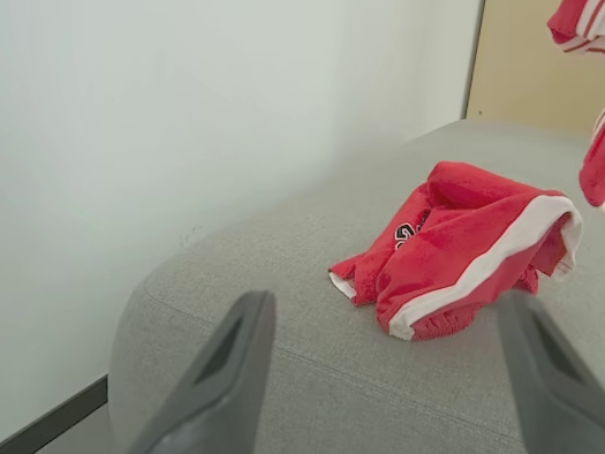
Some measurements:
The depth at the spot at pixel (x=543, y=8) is 1.70 m.
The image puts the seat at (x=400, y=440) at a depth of 0.42 m.
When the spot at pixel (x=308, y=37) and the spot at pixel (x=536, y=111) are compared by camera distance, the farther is the spot at pixel (x=536, y=111).
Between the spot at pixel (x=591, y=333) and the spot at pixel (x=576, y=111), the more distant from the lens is the spot at pixel (x=576, y=111).
